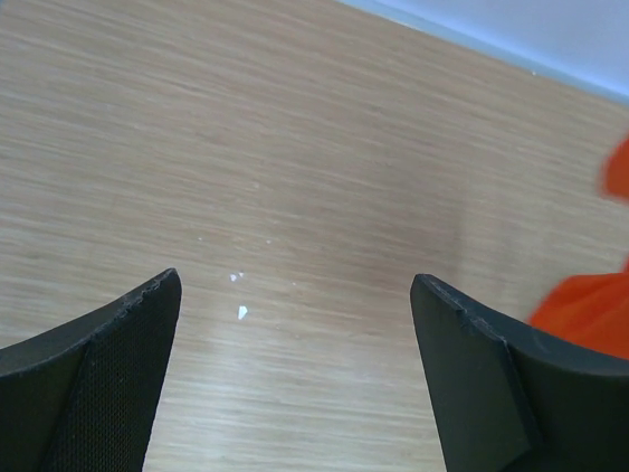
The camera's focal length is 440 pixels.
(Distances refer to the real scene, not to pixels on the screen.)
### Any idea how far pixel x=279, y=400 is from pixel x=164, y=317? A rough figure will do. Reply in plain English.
approx 40cm

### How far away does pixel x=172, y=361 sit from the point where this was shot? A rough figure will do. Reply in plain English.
About 48cm from the camera.

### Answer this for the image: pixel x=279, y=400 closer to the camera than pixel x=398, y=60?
Yes

